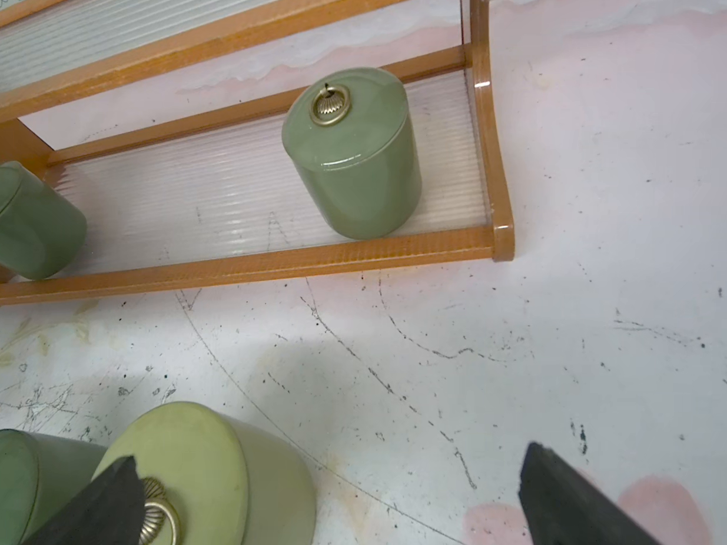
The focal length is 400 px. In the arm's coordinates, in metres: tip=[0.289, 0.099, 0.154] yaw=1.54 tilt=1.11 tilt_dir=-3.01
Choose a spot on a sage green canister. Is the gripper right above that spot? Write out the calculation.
Sage green canister: at (348, 129)
Where the gripper would land: (415, 518)
Offset right in the picture ≈ -0.001 m
Offset up in the picture ≈ 0.156 m
Picture right, in the arm's axes = (cos(yaw), sin(yaw)) = (cos(1.54), sin(1.54)) = (0.031, 1.000)
Picture up, in the arm's axes = (-sin(yaw), cos(yaw)) = (-1.000, 0.031)
Move = offset right × picture right + offset up × picture up = -0.001 × (0.031, 1.000) + 0.156 × (-1.000, 0.031) = (-0.156, 0.004) m
Goal = tip + move = (0.289, 0.099) + (-0.156, 0.004) = (0.133, 0.103) m
Distance to move = √((-0.156)² + 0.004²) = 0.156 m
Lined up (within 0.02 m)? 0.156 ≥ 0.02, so no
